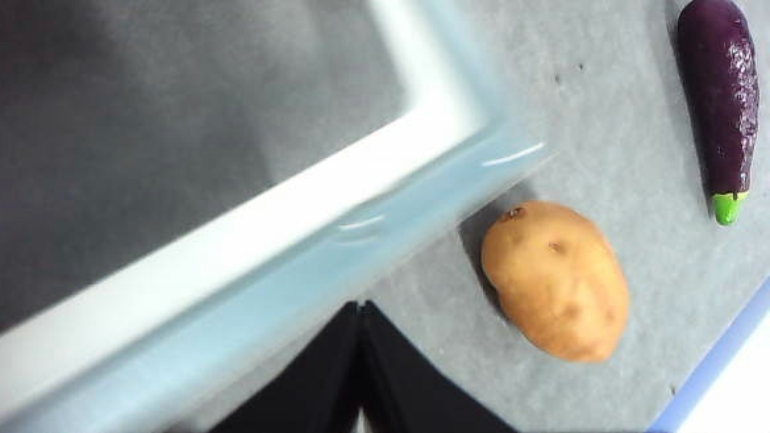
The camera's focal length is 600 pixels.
(1) In a depth map coloured red for near and blue for far, would the potato at column 549, row 262 be bluer than the green cap at column 727, row 203?
Solution: no
(2) Does a tool sliding straight from the potato at column 549, row 262 to the long dark purple eggplant at column 712, row 32 move toward the image's left edge?
Solution: no
(3) Putting the long dark purple eggplant at column 712, row 32 into the spot the potato at column 549, row 262 currently occupies means moving it which way in the image, left or right?
Solution: left
(4) Cropping slivers off the image's lower edge, which object is lost sooner, the long dark purple eggplant at column 712, row 32 or the potato at column 549, row 262?
Solution: the potato
(5) Scanning this photo from top to bottom, which of the long dark purple eggplant at column 712, row 32 or the potato at column 549, row 262 do you reach last?
Solution: the potato
